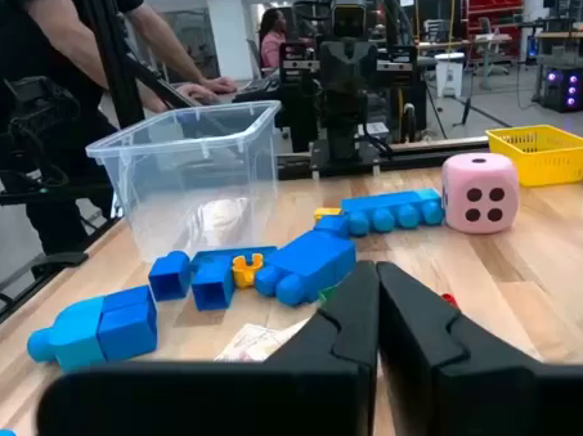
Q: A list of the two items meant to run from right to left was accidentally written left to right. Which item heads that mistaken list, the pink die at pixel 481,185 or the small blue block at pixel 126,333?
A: The small blue block
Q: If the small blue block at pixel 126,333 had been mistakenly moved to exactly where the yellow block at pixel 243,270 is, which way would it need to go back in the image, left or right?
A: Left
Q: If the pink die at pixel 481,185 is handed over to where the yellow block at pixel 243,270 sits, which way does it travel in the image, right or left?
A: Left
